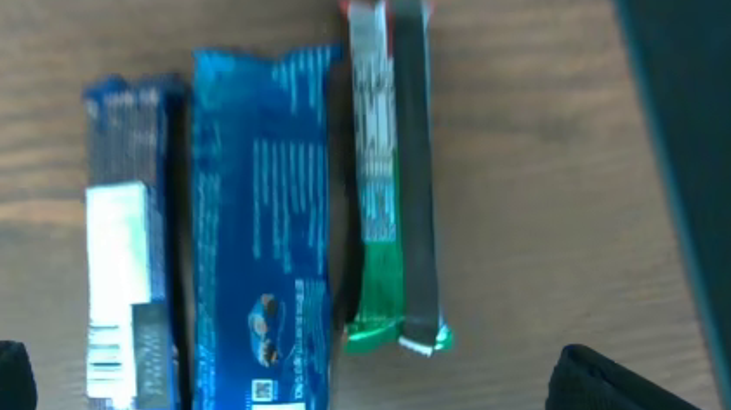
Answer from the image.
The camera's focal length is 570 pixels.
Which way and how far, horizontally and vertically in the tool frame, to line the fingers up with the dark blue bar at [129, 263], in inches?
Shift 2.1 in to the left and 1.6 in down.

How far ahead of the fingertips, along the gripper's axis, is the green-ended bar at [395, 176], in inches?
4.3 in from the fingertips.

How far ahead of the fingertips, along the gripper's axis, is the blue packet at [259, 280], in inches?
2.8 in from the fingertips.

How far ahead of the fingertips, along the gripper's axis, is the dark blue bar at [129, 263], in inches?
3.6 in from the fingertips.

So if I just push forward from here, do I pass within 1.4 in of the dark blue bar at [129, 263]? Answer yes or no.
no

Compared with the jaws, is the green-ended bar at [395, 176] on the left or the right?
I'm going with right.

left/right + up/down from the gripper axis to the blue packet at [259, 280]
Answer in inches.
The sideways and vertical offset from the gripper's axis to the blue packet at [259, 280] is 0.3 in to the left and 1.3 in down.

